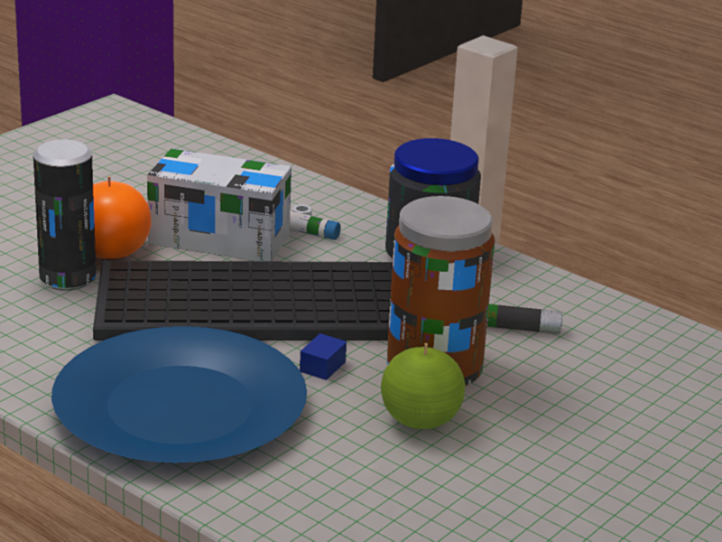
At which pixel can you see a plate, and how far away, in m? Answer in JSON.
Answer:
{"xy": [179, 394], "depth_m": 1.395}

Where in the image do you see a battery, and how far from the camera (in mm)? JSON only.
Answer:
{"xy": [524, 319], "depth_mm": 1512}

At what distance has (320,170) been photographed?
3.631 m

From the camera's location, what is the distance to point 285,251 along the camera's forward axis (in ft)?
5.386

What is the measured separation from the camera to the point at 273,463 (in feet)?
4.325

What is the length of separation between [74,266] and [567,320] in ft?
1.512

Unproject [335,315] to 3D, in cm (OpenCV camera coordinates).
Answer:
(-2.3, 4.1, 150.5)

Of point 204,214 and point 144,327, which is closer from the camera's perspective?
point 144,327

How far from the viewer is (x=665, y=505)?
129.3 centimetres

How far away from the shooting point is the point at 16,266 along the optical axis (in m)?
1.588

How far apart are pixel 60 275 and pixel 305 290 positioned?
228mm

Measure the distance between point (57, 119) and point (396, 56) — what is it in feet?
7.461

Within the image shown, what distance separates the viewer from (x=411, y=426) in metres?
1.359

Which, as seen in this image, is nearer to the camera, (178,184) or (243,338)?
(243,338)

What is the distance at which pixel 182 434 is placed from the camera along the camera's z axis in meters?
1.341

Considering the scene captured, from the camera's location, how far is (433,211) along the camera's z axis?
1.390 metres

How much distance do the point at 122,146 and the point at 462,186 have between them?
0.455 meters

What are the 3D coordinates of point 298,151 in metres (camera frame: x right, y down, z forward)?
(-0.141, -0.268, 3.716)
